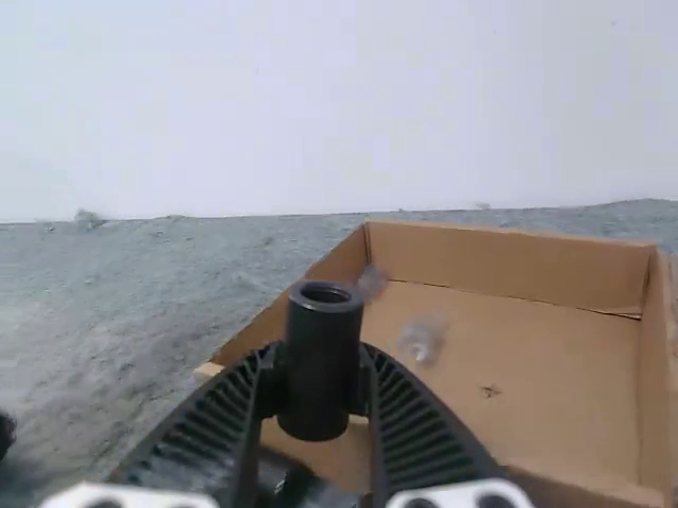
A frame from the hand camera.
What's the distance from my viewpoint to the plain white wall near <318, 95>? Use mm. approx. 346 millimeters
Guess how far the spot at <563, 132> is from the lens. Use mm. approx. 329 millimeters
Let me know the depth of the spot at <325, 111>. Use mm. approx. 351 millimeters
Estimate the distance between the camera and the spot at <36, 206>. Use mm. approx. 463 millimeters
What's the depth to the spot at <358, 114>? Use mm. approx. 346 millimeters
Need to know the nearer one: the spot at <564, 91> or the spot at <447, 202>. the spot at <564, 91>
